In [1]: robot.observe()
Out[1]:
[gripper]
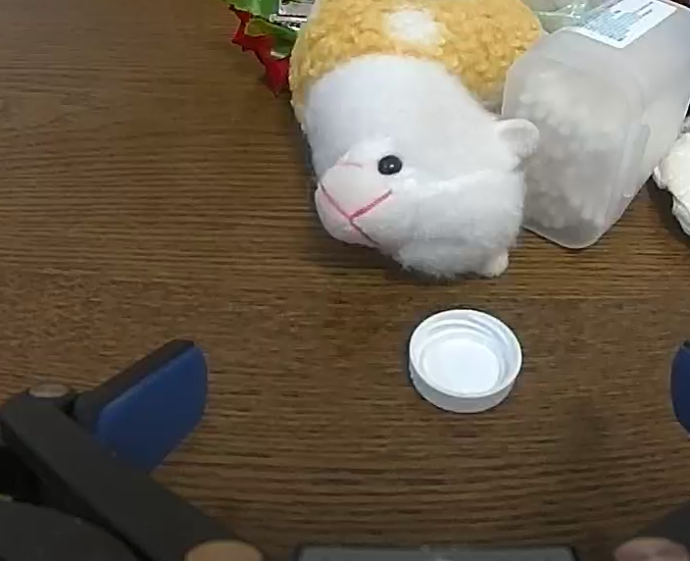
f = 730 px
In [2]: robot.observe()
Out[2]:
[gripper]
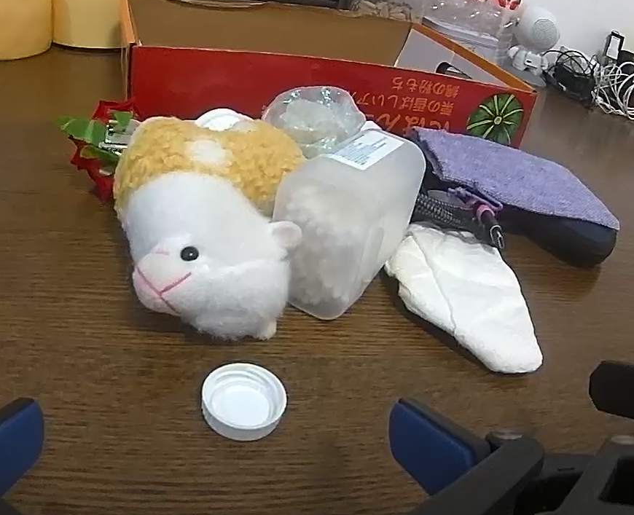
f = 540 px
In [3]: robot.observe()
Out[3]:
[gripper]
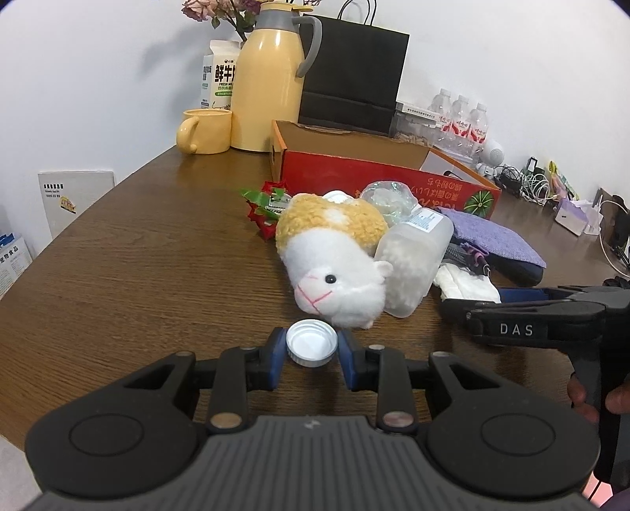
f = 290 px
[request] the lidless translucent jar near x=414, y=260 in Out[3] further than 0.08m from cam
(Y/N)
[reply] Y
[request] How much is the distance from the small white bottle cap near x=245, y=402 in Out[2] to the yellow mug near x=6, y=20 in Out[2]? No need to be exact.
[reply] roughly 0.47m
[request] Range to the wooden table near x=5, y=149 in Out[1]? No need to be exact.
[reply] Somewhere near 0.27m.
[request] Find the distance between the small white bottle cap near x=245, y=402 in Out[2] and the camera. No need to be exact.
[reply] Somewhere near 0.19m.
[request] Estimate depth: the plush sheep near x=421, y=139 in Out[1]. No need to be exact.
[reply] Maybe 0.20m.
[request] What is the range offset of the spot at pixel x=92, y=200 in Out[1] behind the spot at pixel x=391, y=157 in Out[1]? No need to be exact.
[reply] Something like 0.05m.
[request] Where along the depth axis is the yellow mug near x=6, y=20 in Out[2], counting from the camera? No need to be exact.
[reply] It's roughly 0.44m from the lens.
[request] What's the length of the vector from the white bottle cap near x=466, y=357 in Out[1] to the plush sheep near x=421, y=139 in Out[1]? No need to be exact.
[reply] roughly 0.06m
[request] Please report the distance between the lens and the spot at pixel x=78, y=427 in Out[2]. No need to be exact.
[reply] It's 0.17m away.
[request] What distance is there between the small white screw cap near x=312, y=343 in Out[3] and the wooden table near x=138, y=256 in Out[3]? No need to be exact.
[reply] About 0.18m apart.
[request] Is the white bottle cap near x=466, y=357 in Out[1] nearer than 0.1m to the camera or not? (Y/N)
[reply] N
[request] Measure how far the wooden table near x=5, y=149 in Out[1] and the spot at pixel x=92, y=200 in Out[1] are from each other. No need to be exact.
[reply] Just about 0.06m.
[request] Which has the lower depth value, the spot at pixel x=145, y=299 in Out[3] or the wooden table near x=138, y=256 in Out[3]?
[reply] The spot at pixel x=145, y=299 in Out[3] is closer to the camera.
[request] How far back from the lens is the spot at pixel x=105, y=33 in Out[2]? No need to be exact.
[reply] Somewhere near 0.51m.
